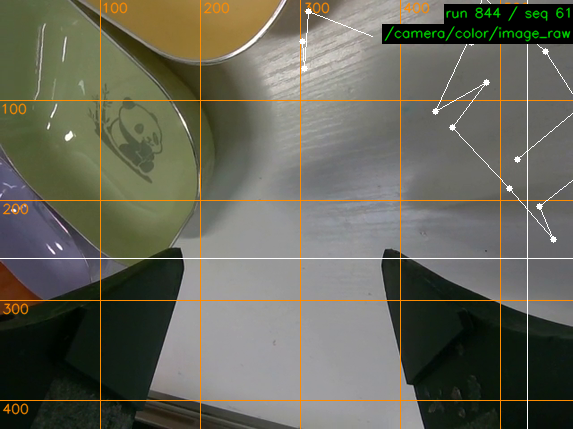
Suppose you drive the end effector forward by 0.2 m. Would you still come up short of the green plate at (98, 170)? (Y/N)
N
